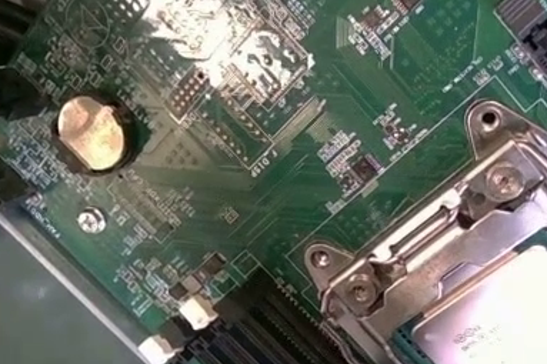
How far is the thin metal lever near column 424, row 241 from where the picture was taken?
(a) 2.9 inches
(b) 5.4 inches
b
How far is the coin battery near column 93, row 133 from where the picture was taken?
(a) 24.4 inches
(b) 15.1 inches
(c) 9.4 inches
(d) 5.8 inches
d
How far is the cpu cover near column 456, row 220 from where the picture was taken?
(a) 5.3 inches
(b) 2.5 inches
a
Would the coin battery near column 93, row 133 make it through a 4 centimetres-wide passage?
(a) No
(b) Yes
b
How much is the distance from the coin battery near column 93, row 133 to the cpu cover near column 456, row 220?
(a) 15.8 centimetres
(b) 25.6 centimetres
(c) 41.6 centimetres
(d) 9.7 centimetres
d
